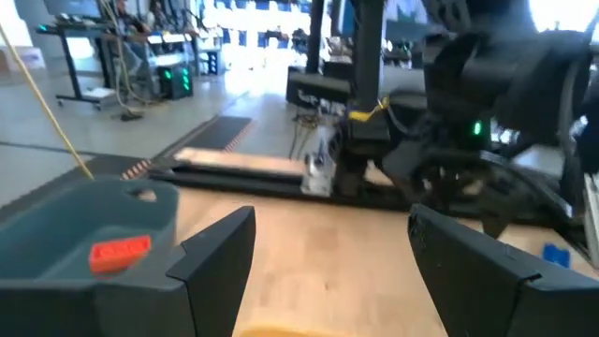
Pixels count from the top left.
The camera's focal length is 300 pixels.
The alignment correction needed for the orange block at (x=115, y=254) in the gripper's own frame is 0.235 m left and 0.161 m down.
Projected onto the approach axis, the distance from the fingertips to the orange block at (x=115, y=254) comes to 0.208 m.
